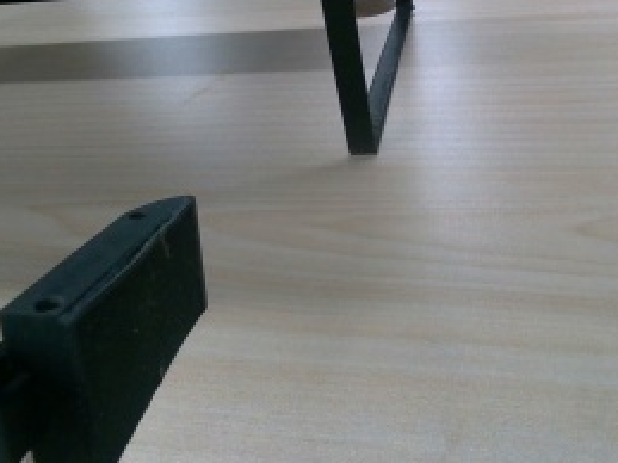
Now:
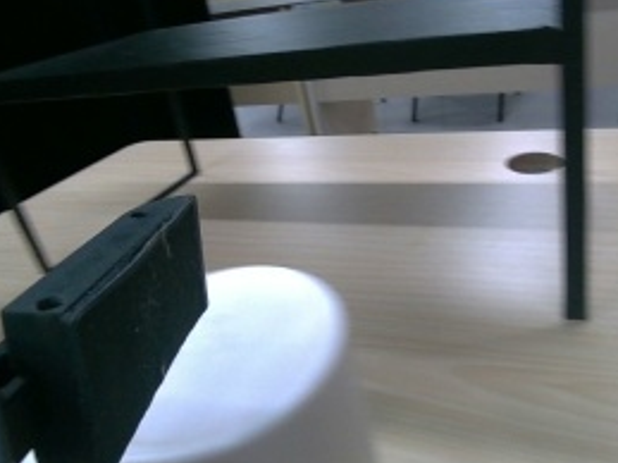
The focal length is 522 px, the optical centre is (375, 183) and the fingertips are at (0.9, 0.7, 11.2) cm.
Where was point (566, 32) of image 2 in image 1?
out of view
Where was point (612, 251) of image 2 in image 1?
[428, 85]
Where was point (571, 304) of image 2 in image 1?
[361, 139]
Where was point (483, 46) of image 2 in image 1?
out of view
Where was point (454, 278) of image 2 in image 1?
[235, 123]
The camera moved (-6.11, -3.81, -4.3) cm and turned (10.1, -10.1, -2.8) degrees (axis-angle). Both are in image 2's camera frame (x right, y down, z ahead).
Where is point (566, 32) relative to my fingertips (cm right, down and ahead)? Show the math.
Same point in image 1: out of view, so can't triangulate
Depth ≈ 19.0 cm
Right of the camera = (x − centre x) × depth ÷ focal length = (566 − 375) × 19.0 ÷ 522 = 7.0 cm
Down from the camera = (y − centre y) × depth ÷ focal length = (32 − 183) × 19.0 ÷ 522 = -5.5 cm
From the fingertips = (right, down, depth) − fingertips = (7.0, -5.5, 19.0) − (0.9, 0.7, 11.2) = (6.1, -6.2, 7.8) cm
If I closed now, would that point be between the fingertips? no
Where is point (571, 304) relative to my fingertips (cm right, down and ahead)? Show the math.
Same point in image 1: (361, 139)
Lens distortion: small
Without the rotation = (361, 139) rotated by (-10.1, 10.1, 2.8) degrees = (454, 233)
Parallax in x = 454 − 571 = -117 px
Pixels from centre = 454 − 375 = 79 px
Depth = (focal length × move right − pixels from centre × move ahead) ÷ parallax = (522 × (-6.11) − 79 × (-4.3)) ÷ (-117) = (-3189.42 − (-339.7)) ÷ (-117) = -2849.72 ÷ (-117) = 24.4 cm
Right of the camera = (x − centre x) × depth ÷ focal length = (571 − 375) × 24.4 ÷ 522 = 9.2 cm
Down from the camera = (y − centre y) × depth ÷ focal length = (304 − 183) × 24.4 ÷ 522 = 5.7 cm
From the fingertips = (right, down, depth) − fingertips = (9.2, 5.7, 24.4) − (0.9, 0.7, 11.2) = (8.3, 5.0, 13.2) cm
If I closed now, would that point be between the fingertips? no
